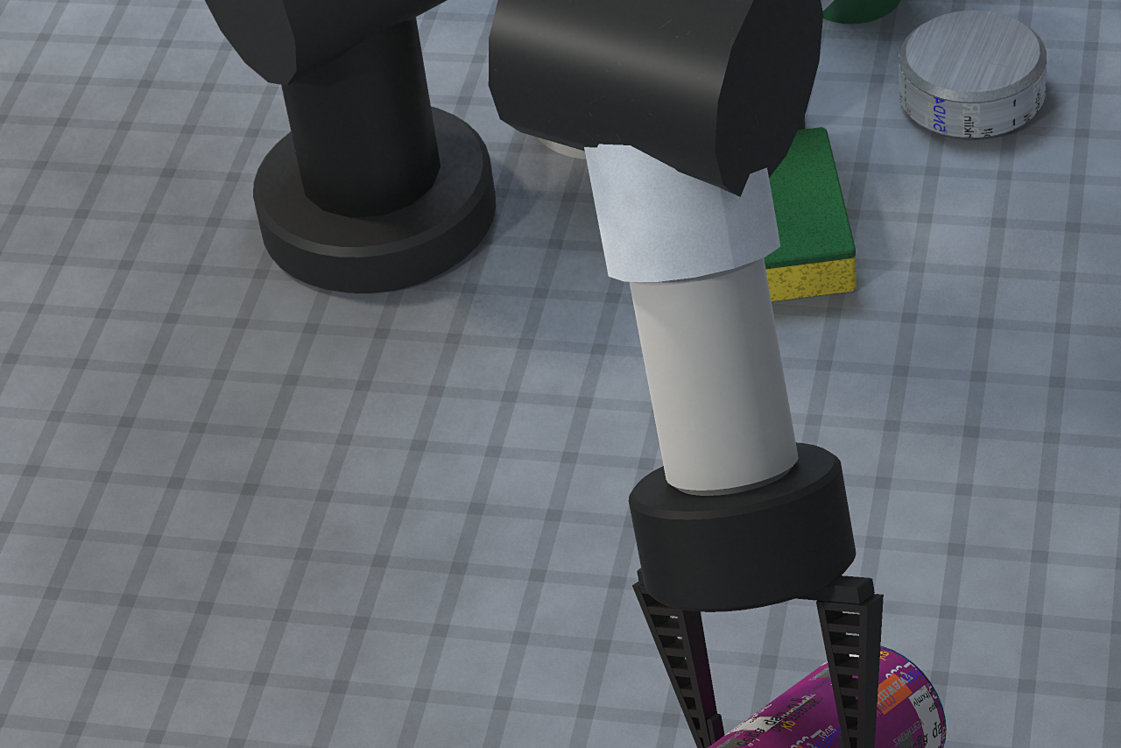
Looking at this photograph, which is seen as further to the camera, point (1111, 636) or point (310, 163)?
point (310, 163)

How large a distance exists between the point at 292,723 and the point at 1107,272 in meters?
0.512

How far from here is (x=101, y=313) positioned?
151.5 cm

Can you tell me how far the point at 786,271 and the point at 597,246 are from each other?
0.121m

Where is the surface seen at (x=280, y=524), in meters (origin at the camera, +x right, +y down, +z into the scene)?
(-0.145, 0.078, 1.385)

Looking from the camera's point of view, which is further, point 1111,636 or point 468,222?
point 468,222

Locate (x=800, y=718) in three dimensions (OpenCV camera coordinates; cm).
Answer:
(8.3, 11.9, 92.3)

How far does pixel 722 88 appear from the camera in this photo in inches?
32.27

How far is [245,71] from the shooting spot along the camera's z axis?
5.457 ft

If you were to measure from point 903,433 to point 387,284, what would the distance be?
0.306 metres

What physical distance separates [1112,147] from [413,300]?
1.345ft

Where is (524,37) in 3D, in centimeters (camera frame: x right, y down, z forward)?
(-1.2, -10.7, 84.8)

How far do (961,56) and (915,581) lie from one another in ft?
1.226

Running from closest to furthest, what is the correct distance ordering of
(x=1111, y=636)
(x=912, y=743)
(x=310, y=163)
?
(x=912, y=743), (x=1111, y=636), (x=310, y=163)

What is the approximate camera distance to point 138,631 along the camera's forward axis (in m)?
1.342

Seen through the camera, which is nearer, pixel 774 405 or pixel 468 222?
pixel 774 405

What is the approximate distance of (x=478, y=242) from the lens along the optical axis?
4.984ft

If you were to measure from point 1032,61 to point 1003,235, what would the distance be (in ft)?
0.385

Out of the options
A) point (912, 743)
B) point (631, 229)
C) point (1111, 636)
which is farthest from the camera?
point (1111, 636)

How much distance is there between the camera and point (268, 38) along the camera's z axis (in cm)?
139.6

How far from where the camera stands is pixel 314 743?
128.0 centimetres

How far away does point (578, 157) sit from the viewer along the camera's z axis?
1572 millimetres

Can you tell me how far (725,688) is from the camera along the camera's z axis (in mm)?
1280
